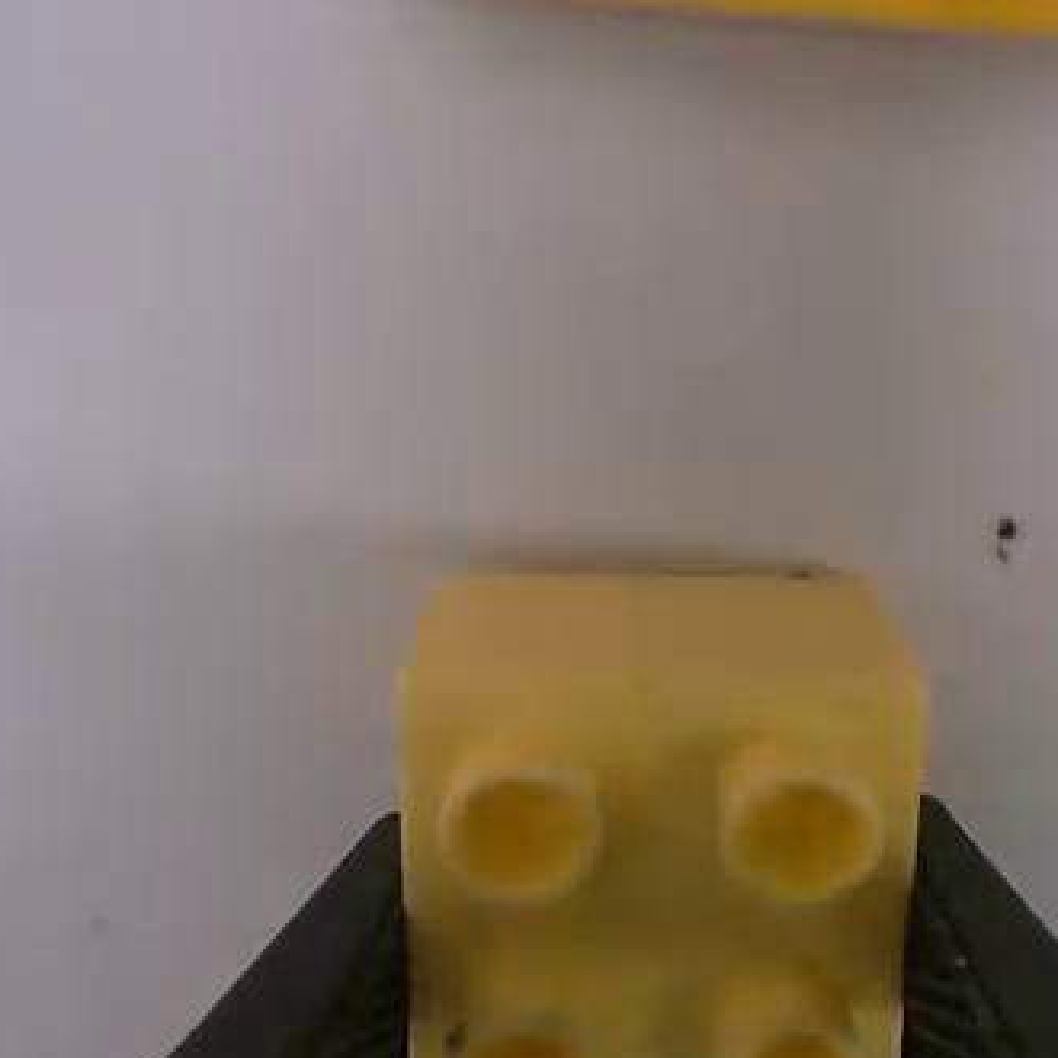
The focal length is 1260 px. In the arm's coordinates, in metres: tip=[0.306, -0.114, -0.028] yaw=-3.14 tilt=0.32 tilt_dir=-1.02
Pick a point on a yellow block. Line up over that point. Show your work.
Yellow block: pixel (655, 671)
Spot straight below the gripper: (656, 876)
Offset right in the picture ≈ 0.003 m
Offset up in the picture ≈ 0.022 m
Picture right, in the arm's axes = (cos(yaw), sin(yaw)) = (cos(-3.14), sin(-3.14)) = (-1.000, -0.002)
Picture up, in the arm's axes = (-sin(yaw), cos(yaw)) = (0.002, -1.000)
Move = offset right × picture right + offset up × picture up = 0.003 × (-1.000, -0.002) + 0.022 × (0.002, -1.000) = (-0.003, -0.022) m
Goal = tip + move = (0.306, -0.114) + (-0.003, -0.022) = (0.303, -0.136) m
Distance to move = √((-0.003)² + (-0.022)²) = 0.022 m
Lined up before moving (within 0.02 m)? 0.022 ≥ 0.02, so no
